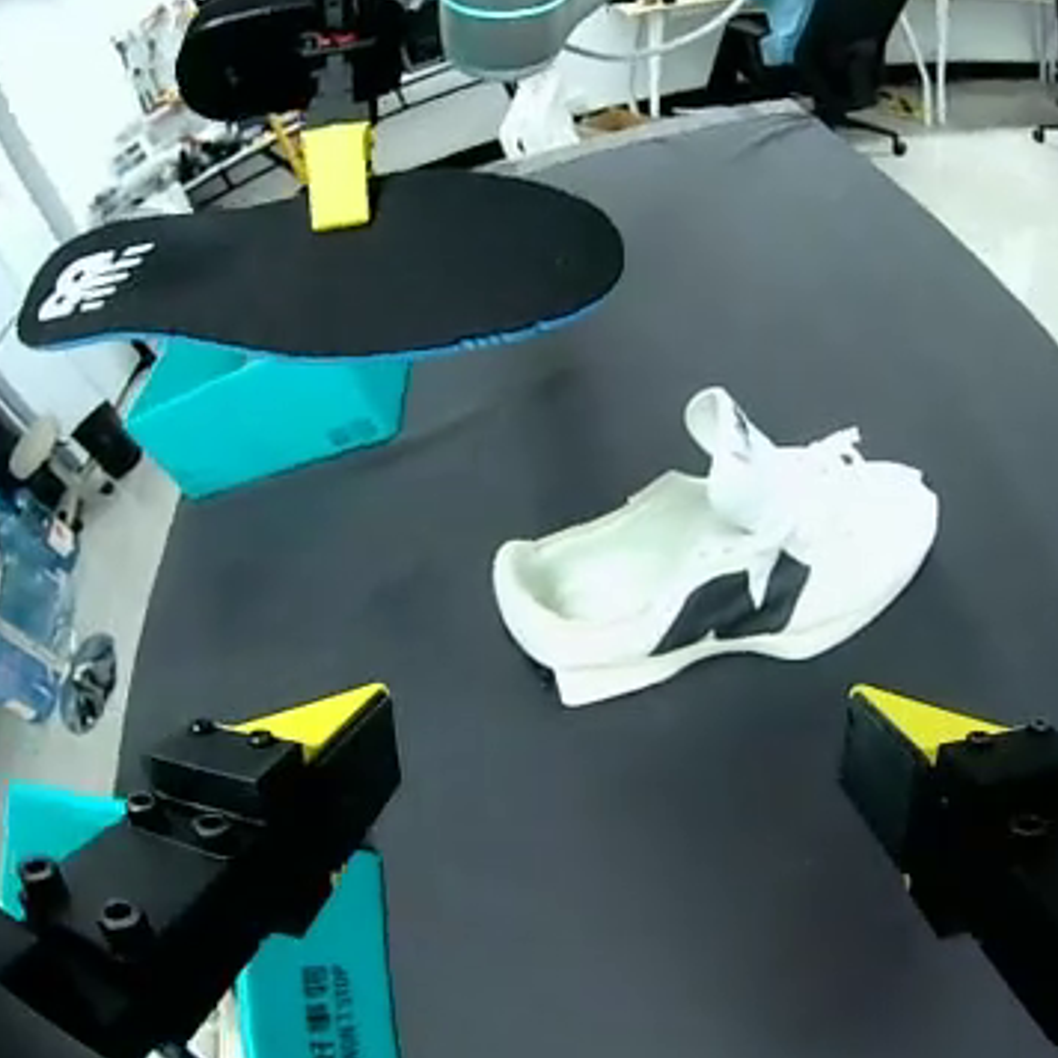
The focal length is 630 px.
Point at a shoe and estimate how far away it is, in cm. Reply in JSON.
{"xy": [768, 557], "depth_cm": 34.8}
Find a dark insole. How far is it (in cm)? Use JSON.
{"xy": [471, 260], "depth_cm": 20.5}
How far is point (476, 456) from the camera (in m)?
0.565
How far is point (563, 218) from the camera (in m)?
0.224
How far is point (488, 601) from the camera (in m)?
0.461
